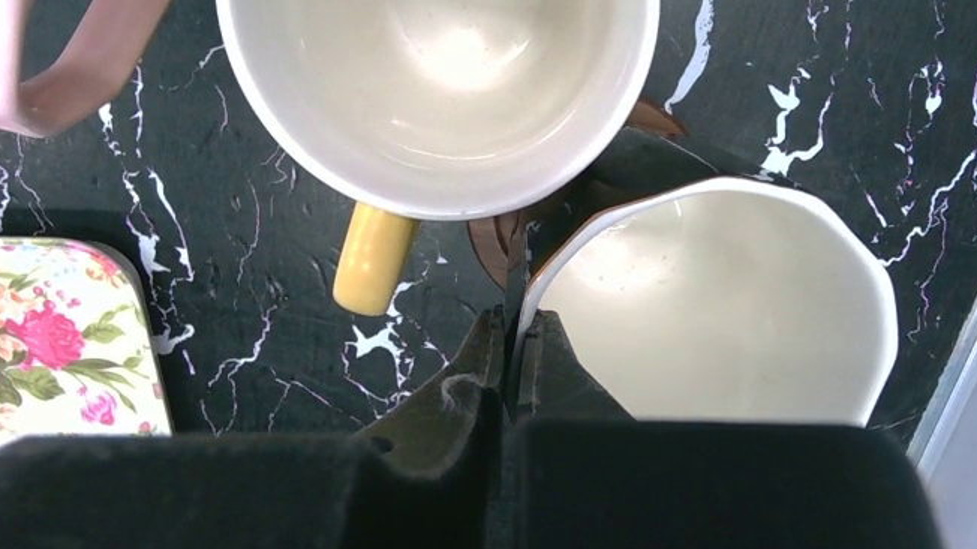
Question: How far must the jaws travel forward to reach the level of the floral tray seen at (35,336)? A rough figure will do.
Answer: 2 inches.

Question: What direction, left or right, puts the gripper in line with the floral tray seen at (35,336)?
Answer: Left.

